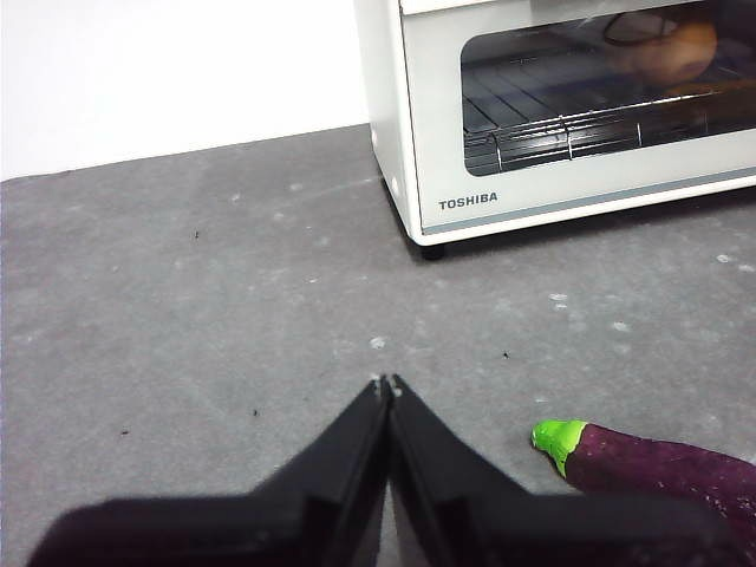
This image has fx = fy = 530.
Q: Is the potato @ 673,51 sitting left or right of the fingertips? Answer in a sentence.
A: Aligning the TCP with the potato @ 673,51 requires a shift to the right.
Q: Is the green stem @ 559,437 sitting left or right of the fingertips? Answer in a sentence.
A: Aligning the TCP with the green stem @ 559,437 requires a shift to the right.
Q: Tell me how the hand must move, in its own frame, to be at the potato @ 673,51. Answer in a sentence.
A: The hand-frame displacement from the fingertips to the potato @ 673,51 is 17.8 cm right, 9.0 cm up and 26.2 cm forward.
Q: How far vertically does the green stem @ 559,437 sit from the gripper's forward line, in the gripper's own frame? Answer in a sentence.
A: Relative to where the jaws point in the wrist view, the green stem @ 559,437 is 7.7 cm down.
